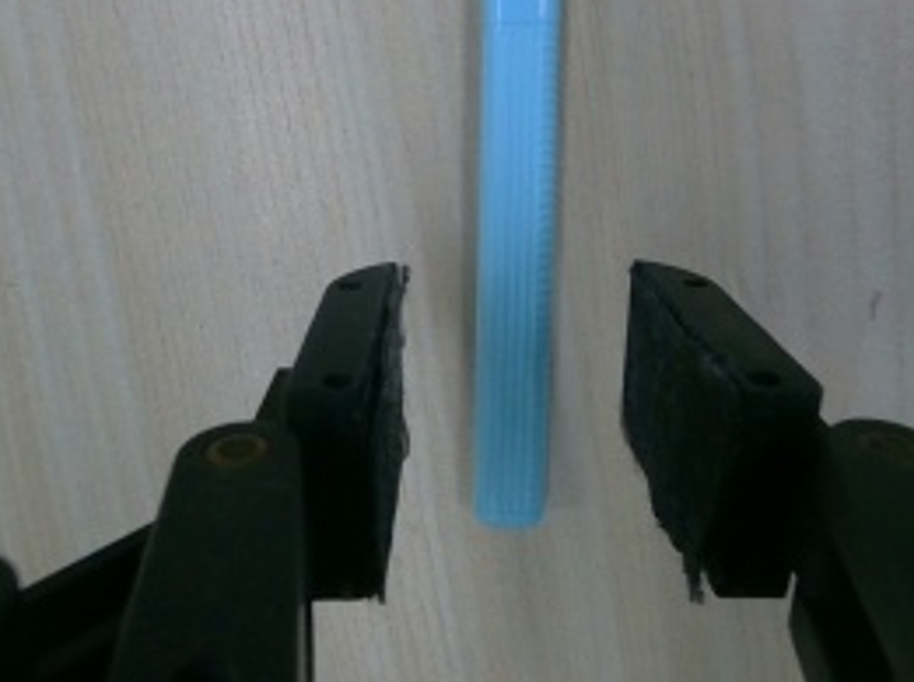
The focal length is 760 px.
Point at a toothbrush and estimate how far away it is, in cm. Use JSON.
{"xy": [502, 396], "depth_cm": 12.8}
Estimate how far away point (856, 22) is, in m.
0.125
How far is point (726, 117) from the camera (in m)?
0.128
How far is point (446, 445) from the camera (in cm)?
13.6
